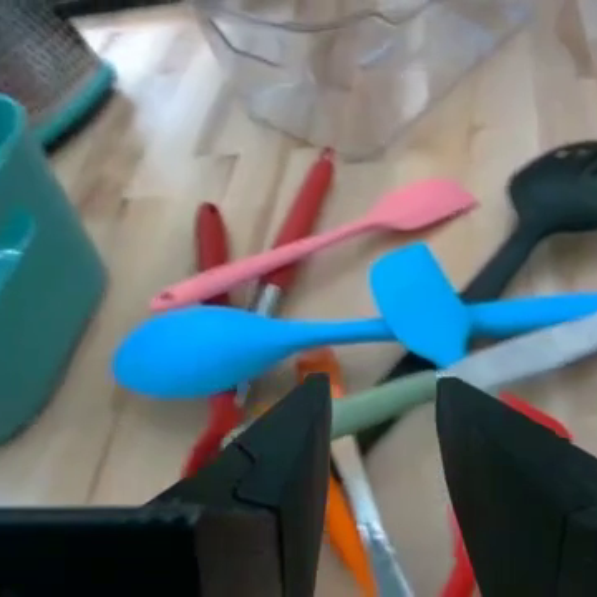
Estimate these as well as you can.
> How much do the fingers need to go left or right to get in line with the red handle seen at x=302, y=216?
left: 3.3 cm
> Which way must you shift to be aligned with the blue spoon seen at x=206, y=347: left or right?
left
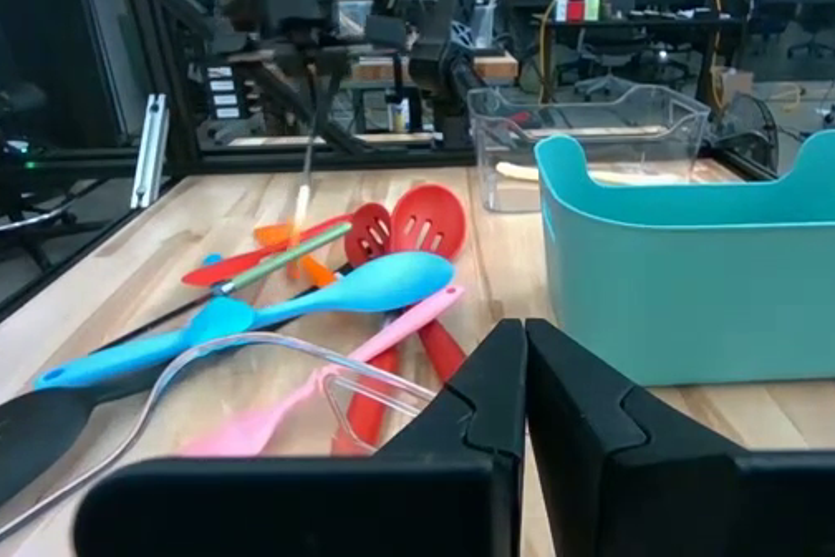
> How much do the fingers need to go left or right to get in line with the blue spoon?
left: 7.3 cm
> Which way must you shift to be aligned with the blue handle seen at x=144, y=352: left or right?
left
